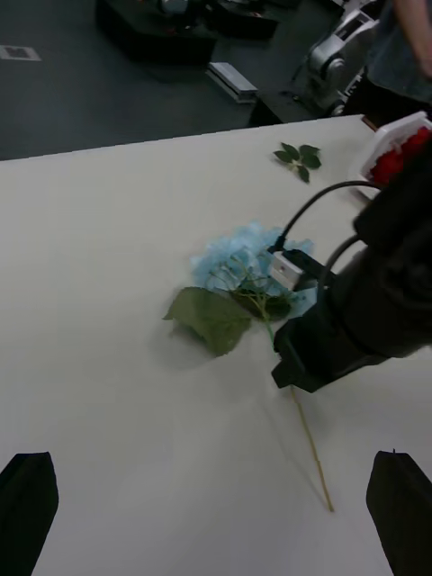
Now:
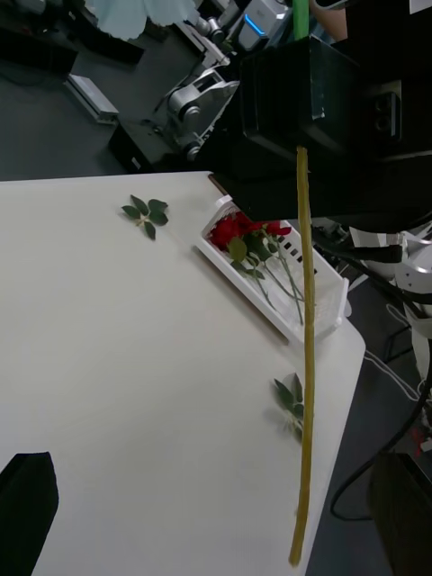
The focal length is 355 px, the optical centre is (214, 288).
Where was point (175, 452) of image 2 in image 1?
[348, 386]
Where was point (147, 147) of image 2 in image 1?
[287, 116]
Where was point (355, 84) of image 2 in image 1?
moved
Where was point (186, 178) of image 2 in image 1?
[337, 123]
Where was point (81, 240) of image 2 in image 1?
[237, 185]
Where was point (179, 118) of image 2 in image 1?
[321, 76]
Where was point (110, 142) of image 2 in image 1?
[250, 119]
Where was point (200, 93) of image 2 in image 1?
[344, 41]
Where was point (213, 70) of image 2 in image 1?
[359, 11]
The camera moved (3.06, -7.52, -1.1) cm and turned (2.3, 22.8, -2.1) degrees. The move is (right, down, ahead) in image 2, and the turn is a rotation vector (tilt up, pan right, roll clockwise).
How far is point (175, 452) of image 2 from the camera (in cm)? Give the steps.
Same point in image 1: (348, 386)
Lens distortion: small
Corrected for the turn = (348, 386) rotated by (-2.3, -22.8, 2.1) degrees = (198, 397)
Parallax in y = 397 - 452 = -55 px
Pixels from centre = 397 - 288 = 109 px
Depth = (focal length * move down - pixels from centre * move ahead) / parallax = (355 * (-7.52) - 109 * (-1.1)) / (-55) = (-2669.6 - (-119.9)) / (-55) = -2549.7 / (-55) = 46.4 cm
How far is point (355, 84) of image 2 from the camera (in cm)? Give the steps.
Same point in image 1: it moved, so can't triangulate
Estimated depth ~ 11.0 cm
